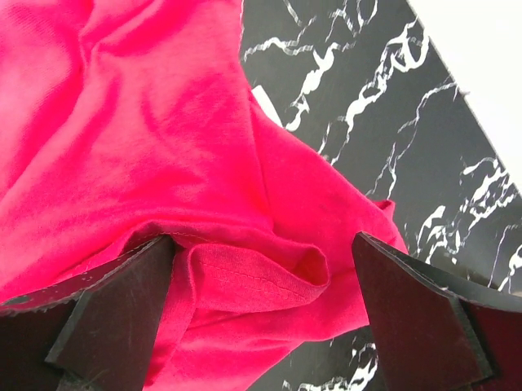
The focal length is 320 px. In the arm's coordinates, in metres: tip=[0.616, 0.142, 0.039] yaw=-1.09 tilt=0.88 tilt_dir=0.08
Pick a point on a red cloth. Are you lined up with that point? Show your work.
Red cloth: at (136, 134)
Spot straight below the gripper: (260, 240)
Error right in the image ≈ -0.052 m
Error up in the image ≈ 0.048 m
Image right, in the arm's axes = (cos(yaw), sin(yaw)) = (cos(-1.09), sin(-1.09)) = (0.462, -0.887)
Image up, in the arm's axes = (-sin(yaw), cos(yaw)) = (0.887, 0.462)
Move = error right × image right + error up × image up = -0.052 × (0.462, -0.887) + 0.048 × (0.887, 0.462) = (0.019, 0.068) m
Target = tip + move = (0.616, 0.142) + (0.019, 0.068) = (0.635, 0.210) m
Distance to move = √(0.019² + 0.068²) = 0.071 m
Lined up (within 0.02 m)? 0.071 ≥ 0.02, so no
